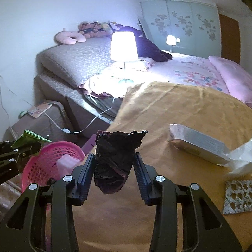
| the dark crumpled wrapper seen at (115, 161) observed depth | 103 millimeters. |
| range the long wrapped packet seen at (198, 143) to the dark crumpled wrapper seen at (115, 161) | 124 millimeters. |
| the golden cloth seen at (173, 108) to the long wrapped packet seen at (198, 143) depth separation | 112 millimeters. |
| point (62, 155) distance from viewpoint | 316 millimeters. |
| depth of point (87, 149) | 510 millimeters. |
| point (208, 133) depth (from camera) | 196 millimeters. |
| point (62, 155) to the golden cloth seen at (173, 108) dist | 330 millimeters. |
